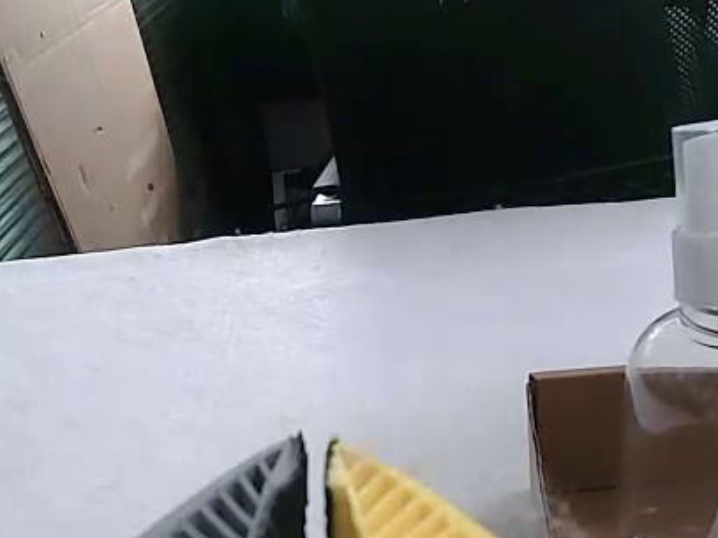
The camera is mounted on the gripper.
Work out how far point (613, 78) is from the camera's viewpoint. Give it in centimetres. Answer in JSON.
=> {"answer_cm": 60.7}
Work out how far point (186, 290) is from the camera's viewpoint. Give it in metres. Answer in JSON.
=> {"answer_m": 0.463}
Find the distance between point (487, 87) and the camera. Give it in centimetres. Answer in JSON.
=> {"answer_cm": 61.8}
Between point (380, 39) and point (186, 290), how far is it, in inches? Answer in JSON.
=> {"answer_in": 10.2}
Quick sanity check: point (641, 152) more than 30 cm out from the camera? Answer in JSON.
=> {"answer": true}
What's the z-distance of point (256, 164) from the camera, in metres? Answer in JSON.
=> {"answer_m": 1.752}
